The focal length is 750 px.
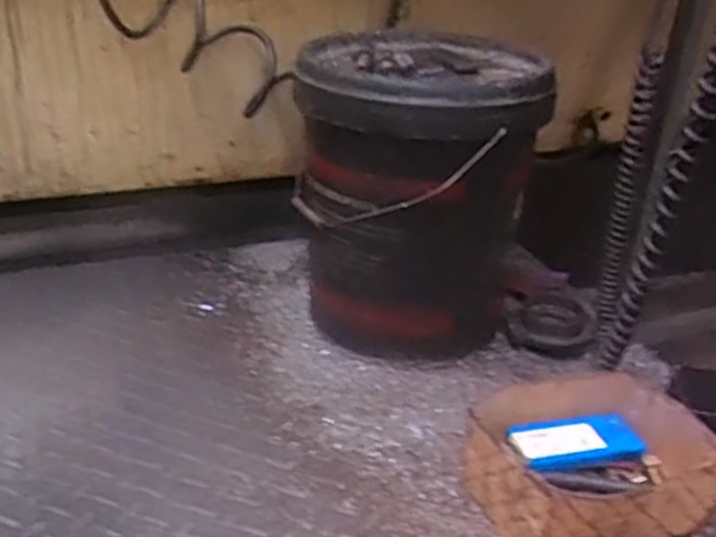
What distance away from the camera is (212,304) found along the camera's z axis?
1086 mm

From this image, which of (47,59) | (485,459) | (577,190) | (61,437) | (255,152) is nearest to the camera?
(485,459)

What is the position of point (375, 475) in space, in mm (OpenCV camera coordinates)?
(18, 217, 786)

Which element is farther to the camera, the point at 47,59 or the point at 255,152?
the point at 255,152

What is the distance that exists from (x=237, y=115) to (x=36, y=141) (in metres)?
0.29

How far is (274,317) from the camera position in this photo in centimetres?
105.5

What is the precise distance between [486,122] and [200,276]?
560mm

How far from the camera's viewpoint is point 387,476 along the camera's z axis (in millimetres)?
784

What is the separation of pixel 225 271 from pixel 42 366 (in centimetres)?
33.9

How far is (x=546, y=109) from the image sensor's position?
843 millimetres

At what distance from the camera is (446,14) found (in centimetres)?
144.0

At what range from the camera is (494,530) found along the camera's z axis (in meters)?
0.72

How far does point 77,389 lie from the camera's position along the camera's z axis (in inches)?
34.97

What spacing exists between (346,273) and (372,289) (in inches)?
1.46

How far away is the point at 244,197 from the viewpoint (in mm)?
1271

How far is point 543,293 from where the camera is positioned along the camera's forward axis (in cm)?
114.6

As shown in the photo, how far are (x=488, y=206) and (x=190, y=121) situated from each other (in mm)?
483

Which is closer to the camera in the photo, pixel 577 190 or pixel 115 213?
pixel 115 213

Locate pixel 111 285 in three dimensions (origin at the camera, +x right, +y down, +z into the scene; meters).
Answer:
(-0.369, 0.025, 1.126)

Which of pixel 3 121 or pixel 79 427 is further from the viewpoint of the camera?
pixel 3 121

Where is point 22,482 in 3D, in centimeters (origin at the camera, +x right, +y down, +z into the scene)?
(-33.9, 21.6, 75.8)

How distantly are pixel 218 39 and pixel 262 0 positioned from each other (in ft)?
0.27

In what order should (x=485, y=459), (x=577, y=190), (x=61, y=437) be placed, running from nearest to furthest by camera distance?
1. (x=485, y=459)
2. (x=61, y=437)
3. (x=577, y=190)
